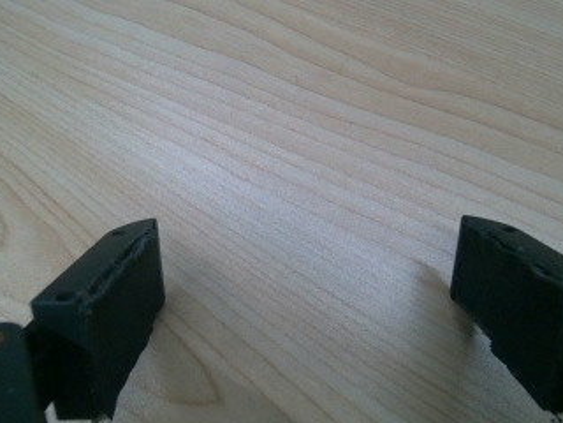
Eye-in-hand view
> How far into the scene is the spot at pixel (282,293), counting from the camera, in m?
The camera is separated from the spot at pixel (282,293) by 0.102 m.
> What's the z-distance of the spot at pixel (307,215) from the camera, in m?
In camera coordinates, the spot at pixel (307,215) has a depth of 0.114 m.
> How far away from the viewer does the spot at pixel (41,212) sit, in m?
Looking through the camera, the spot at pixel (41,212) is about 0.113 m away.
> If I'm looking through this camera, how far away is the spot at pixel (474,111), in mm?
Along the camera's viewing axis, the spot at pixel (474,111) is 135 mm out.
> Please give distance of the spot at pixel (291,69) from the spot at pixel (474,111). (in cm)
The distance of the spot at pixel (291,69) from the spot at pixel (474,111) is about 6.7 cm.
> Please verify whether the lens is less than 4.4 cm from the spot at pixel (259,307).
Nope
